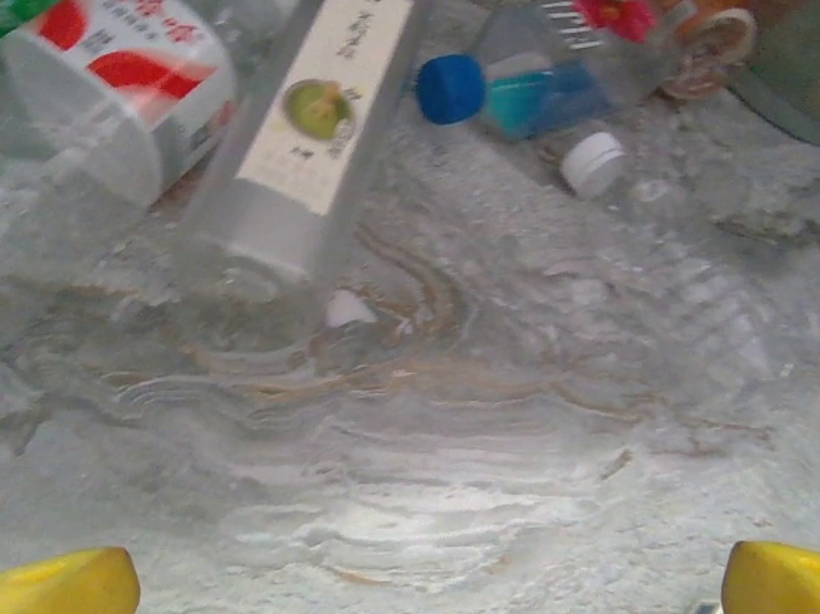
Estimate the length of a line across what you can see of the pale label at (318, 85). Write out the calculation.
Physical size ~ 3.3 cm
Opposite edges: (289, 71), (368, 109)
Size in pixels = sqrt((368 - 289)**2 + (109 - 71)**2) = 88 px
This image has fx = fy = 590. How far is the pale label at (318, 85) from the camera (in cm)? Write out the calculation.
Distance from the camera = focal length * physical size / size in pixels = 590 * 3.3 / 88 = 22.1 cm
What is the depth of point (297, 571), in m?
0.219
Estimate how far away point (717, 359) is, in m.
0.329
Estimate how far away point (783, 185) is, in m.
0.405
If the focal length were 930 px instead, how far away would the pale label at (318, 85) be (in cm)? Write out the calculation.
Distance from the camera = focal length * physical size / size in pixels = 930 * 3.3 / 88 = 34.9 cm
